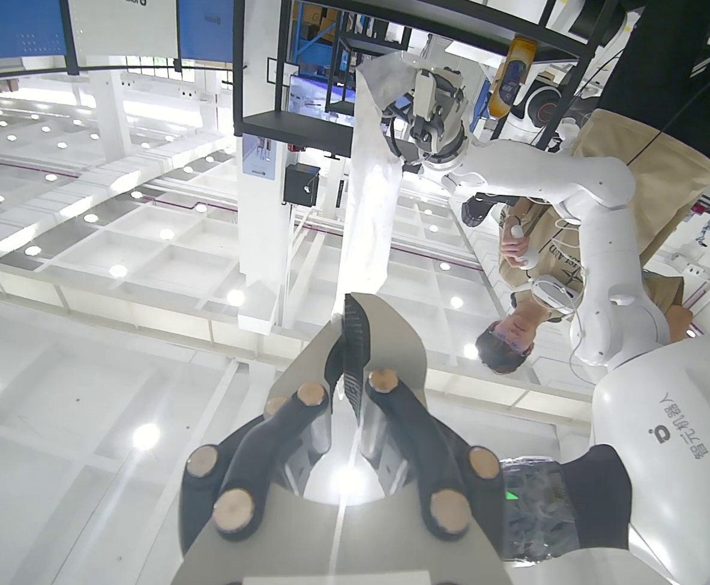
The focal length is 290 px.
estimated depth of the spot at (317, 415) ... 76 millimeters
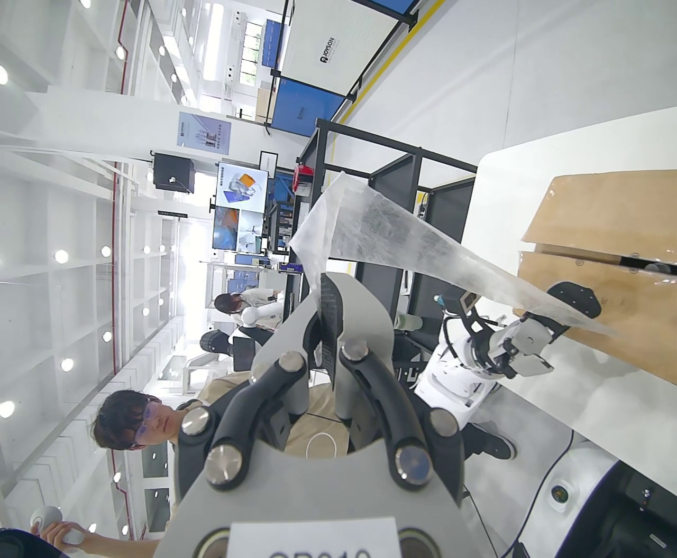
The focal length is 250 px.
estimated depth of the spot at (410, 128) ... 2275 millimeters
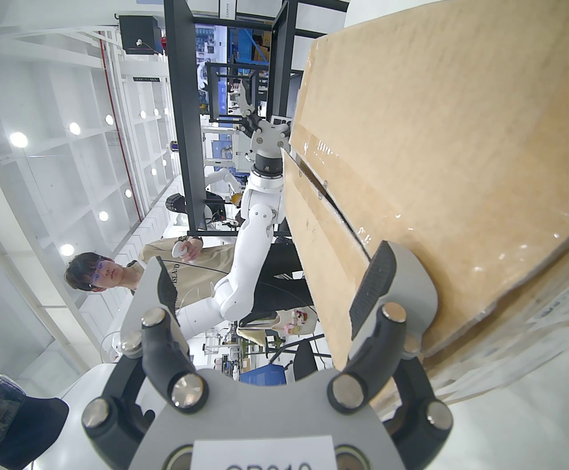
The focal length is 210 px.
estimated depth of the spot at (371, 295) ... 82 millimeters
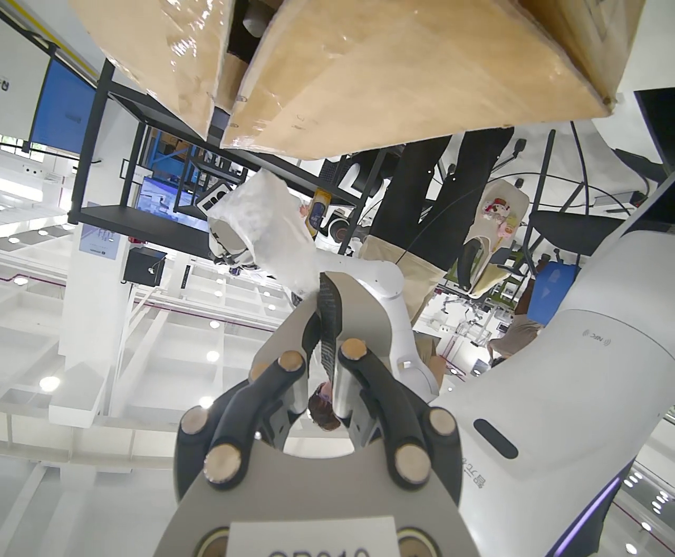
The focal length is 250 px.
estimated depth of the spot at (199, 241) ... 795 millimeters
